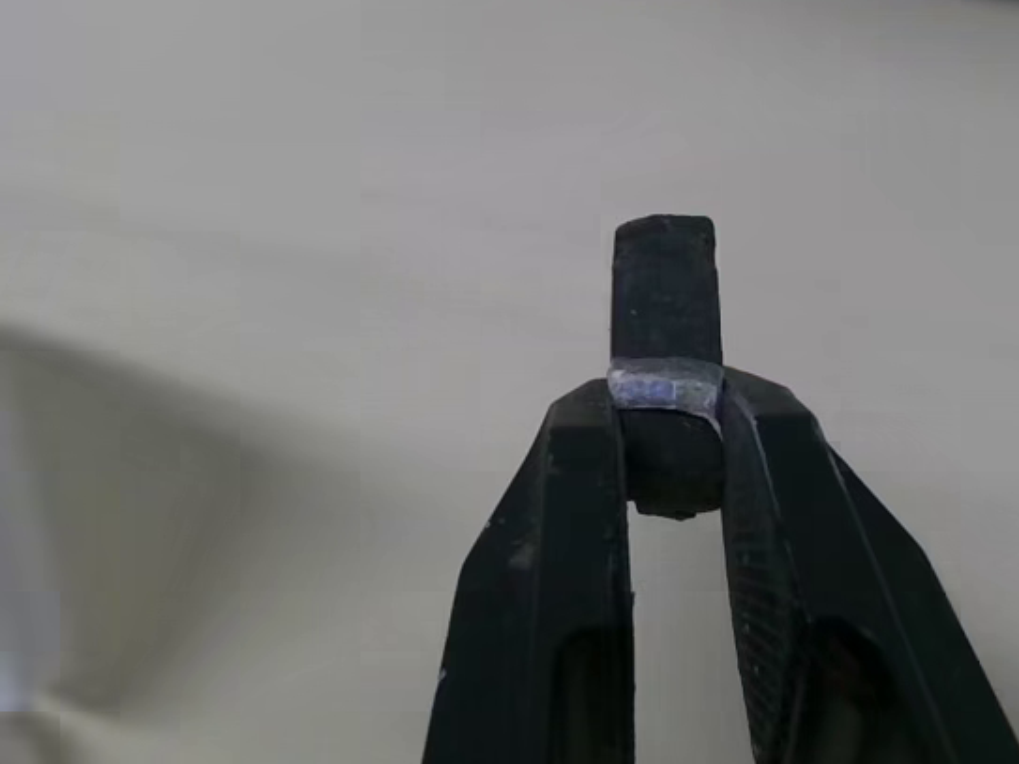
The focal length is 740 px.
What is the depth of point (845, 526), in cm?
6.7
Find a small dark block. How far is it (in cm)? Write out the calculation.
Location: (663, 321)
Edge pixels: (612, 289), (717, 289)
Apparent size = 717 − 612 = 105 px
Real size ≈ 1.4 cm
Distance from the camera = focal length × real size ÷ apparent size = 740 × 1.4 ÷ 105 = 9.9 cm
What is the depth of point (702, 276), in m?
0.103
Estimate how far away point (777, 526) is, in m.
0.067
